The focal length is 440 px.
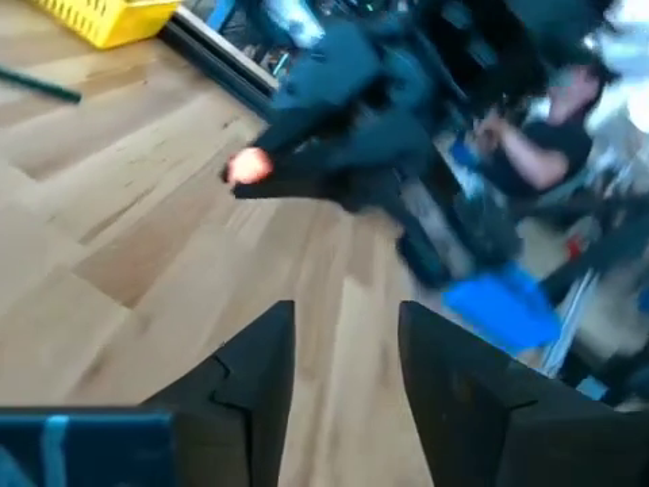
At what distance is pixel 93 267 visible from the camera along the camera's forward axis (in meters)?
0.244

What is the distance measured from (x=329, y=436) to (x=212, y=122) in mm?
339

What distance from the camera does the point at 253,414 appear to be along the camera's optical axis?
0.191 feet

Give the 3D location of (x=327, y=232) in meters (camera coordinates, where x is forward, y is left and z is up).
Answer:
(0.455, -0.003, 0.012)

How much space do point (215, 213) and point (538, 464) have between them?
0.326 meters

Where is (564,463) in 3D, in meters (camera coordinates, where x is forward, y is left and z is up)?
(0.048, -0.026, -0.024)

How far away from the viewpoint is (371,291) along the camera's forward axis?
0.425 meters

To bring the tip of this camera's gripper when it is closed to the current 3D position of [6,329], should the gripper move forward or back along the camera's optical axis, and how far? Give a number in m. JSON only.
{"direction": "forward", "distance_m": 0.082}

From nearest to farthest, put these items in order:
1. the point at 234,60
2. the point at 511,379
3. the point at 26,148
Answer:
the point at 511,379 → the point at 26,148 → the point at 234,60

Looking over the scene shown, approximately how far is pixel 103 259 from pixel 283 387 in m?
0.209

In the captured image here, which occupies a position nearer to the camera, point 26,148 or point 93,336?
point 93,336

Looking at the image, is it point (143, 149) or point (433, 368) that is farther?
point (143, 149)

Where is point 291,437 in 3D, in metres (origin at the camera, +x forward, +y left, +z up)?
(0.249, 0.019, -0.111)

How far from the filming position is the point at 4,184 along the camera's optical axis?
0.802ft

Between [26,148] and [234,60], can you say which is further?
[234,60]

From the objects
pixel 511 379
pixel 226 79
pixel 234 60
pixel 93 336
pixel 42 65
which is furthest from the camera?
pixel 234 60

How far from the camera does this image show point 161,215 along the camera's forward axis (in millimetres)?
311

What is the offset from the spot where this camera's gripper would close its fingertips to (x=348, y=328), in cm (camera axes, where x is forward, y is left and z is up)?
(24.9, -1.2, -4.9)

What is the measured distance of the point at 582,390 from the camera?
2.272 ft

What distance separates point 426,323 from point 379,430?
23.6 cm

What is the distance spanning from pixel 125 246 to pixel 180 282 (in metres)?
0.040

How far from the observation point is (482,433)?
65mm

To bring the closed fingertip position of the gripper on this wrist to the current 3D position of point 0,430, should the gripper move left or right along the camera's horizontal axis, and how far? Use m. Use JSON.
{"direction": "left", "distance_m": 0.032}

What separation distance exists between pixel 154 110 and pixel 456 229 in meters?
0.323

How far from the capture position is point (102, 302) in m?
0.232

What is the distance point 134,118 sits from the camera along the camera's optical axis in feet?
1.233

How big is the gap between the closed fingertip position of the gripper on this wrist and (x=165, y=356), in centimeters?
16.1
